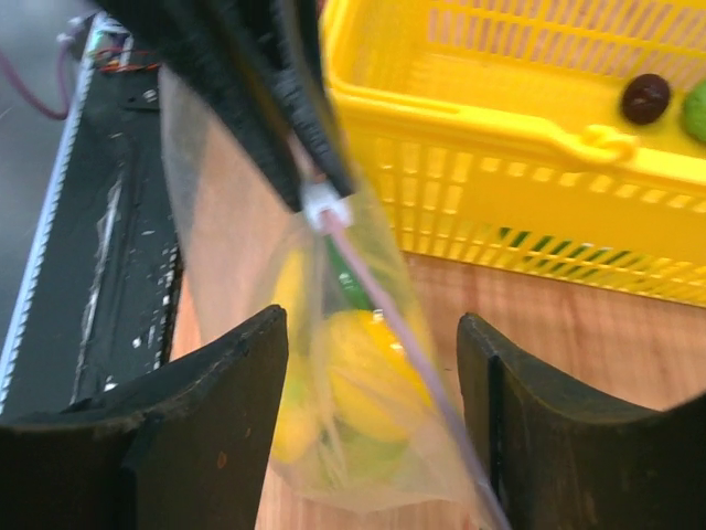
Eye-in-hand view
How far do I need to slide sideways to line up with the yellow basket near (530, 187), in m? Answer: 0.089 to the right
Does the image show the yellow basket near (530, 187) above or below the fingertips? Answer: above
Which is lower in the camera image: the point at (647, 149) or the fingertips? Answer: the fingertips
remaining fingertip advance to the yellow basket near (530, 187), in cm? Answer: 13.4
